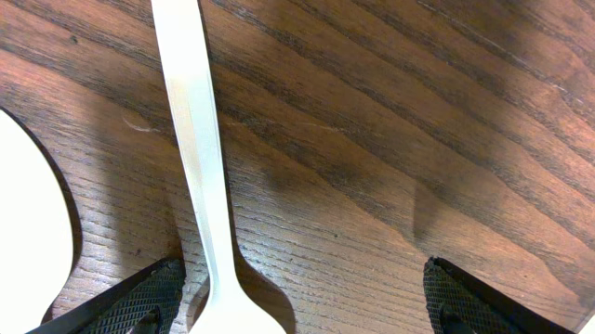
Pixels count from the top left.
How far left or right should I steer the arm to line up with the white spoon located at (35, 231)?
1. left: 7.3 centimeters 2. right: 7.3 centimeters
1.
